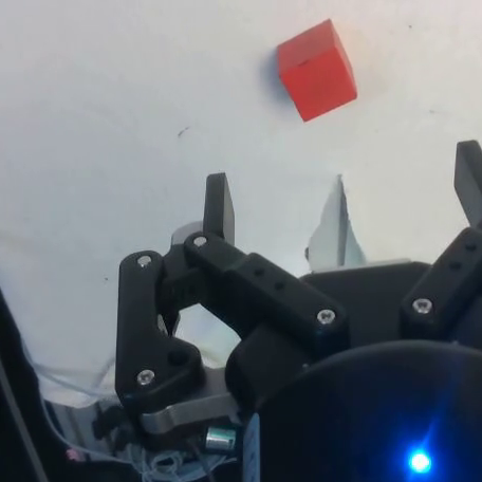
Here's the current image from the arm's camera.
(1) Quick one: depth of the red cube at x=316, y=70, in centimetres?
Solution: ~50 centimetres
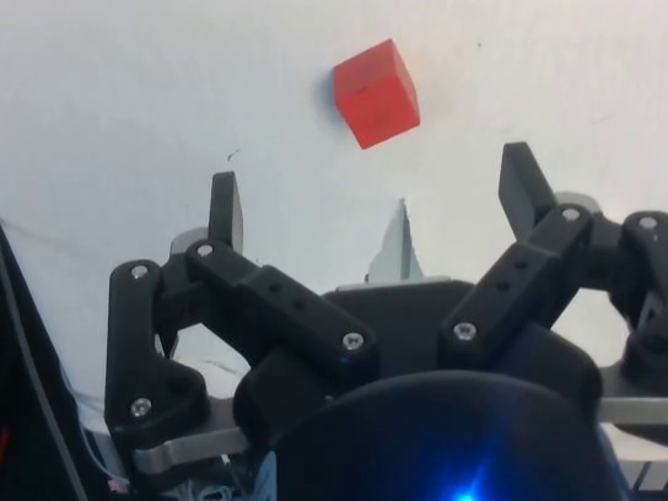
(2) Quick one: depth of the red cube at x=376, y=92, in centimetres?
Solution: ~54 centimetres
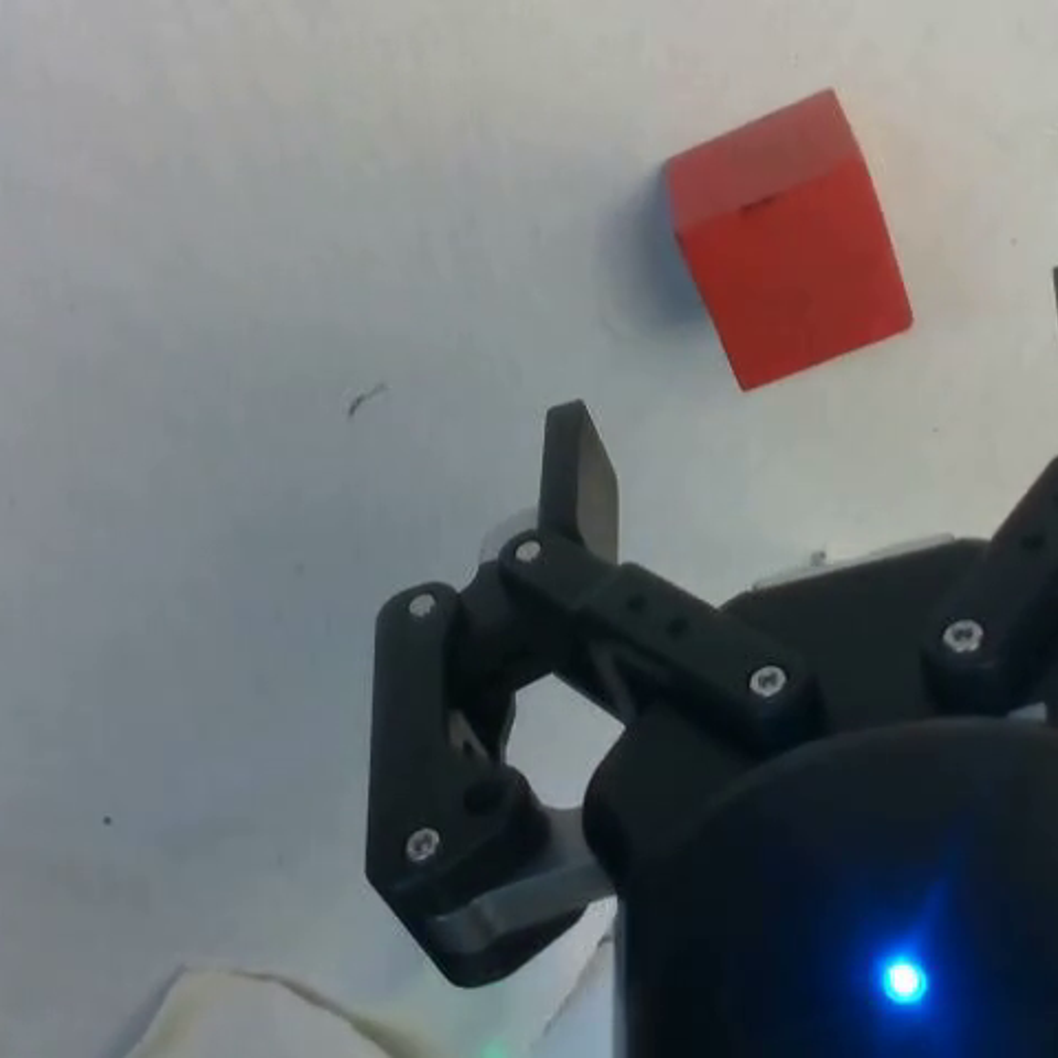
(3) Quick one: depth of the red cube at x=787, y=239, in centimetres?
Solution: ~33 centimetres
